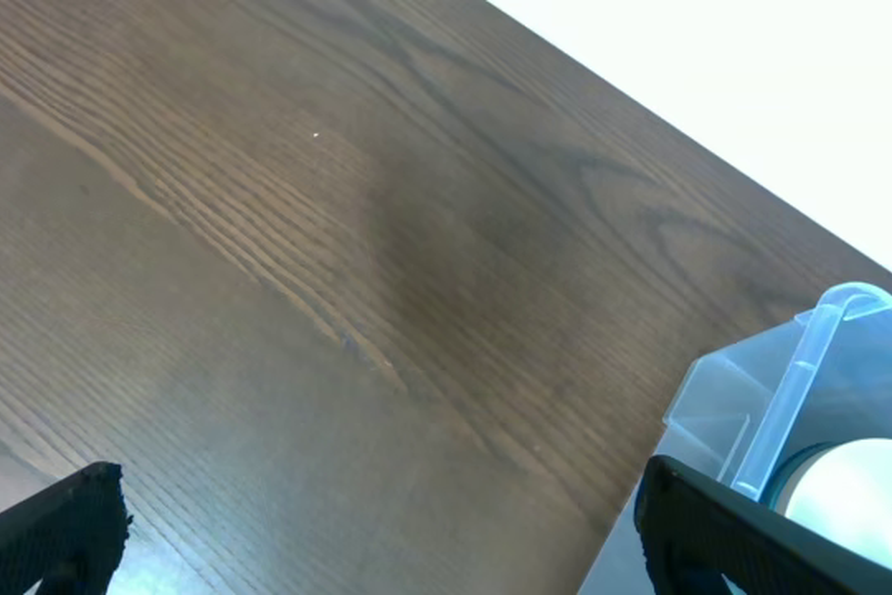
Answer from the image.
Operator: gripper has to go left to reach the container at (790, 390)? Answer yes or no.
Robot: No.
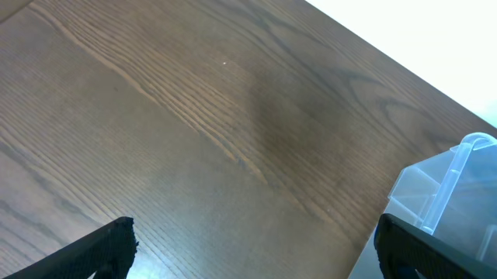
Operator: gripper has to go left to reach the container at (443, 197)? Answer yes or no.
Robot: No.
